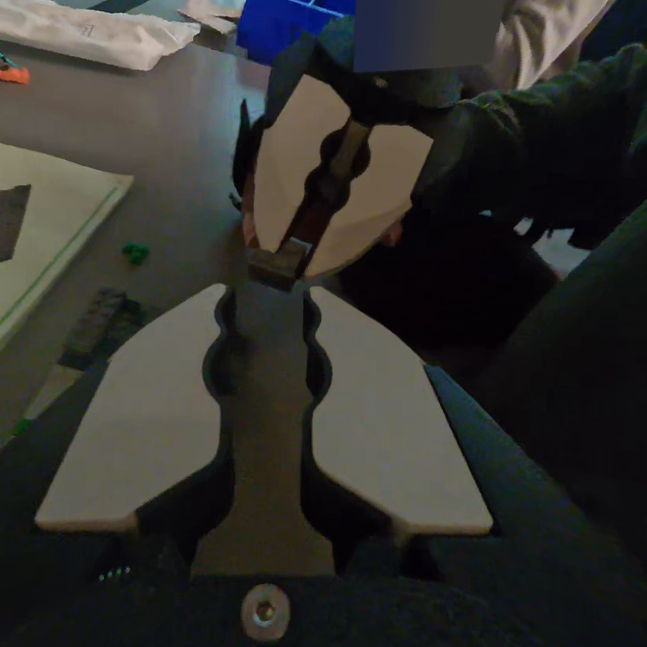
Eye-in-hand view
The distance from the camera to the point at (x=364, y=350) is 10.1 centimeters.
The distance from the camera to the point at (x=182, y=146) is 38.3 centimeters.
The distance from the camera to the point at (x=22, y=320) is 22.4 centimeters.
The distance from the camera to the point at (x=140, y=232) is 29.7 centimeters.
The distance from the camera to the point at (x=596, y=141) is 34.6 centimeters.
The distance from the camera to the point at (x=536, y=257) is 39.2 centimeters.
